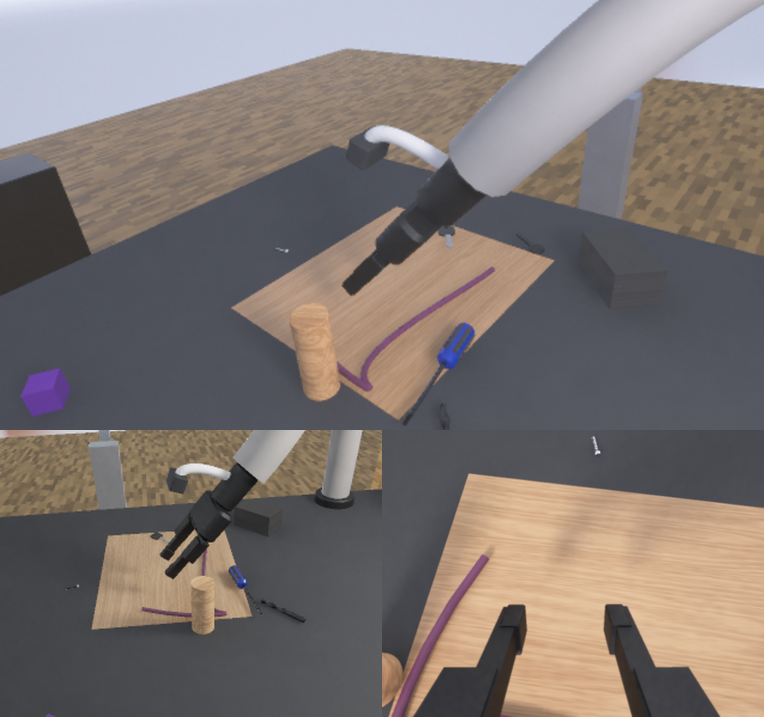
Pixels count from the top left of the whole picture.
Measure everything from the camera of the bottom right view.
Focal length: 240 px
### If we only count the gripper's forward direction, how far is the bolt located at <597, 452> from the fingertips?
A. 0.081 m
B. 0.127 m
B

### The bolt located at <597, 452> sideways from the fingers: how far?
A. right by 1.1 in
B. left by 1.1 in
A

